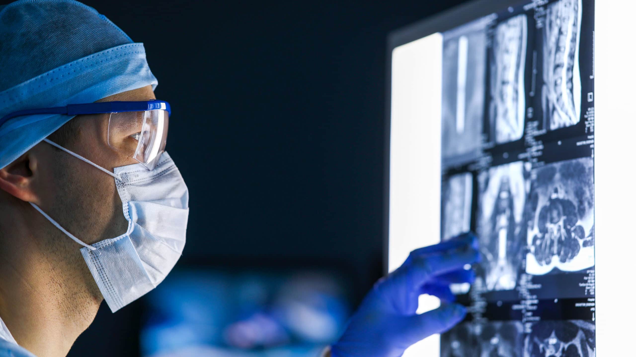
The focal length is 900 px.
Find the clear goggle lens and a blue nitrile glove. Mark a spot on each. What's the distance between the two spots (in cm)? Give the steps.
Clear goggle lens: pixel (139, 134), depth ≈ 78.2 cm
Blue nitrile glove: pixel (401, 302), depth ≈ 75.5 cm
Gap in the image plane ≈ 26.5 cm
Depth gap = 78.2 − 75.5 = 2.7 cm
Total distance = √(gap in the image plane² + depth gap²) = √(26.5² + 2.7²) = 26.6 cm
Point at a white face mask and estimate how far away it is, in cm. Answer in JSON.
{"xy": [142, 234], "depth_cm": 78.7}
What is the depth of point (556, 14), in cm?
69.5
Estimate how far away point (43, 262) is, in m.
0.746
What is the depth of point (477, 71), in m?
0.764
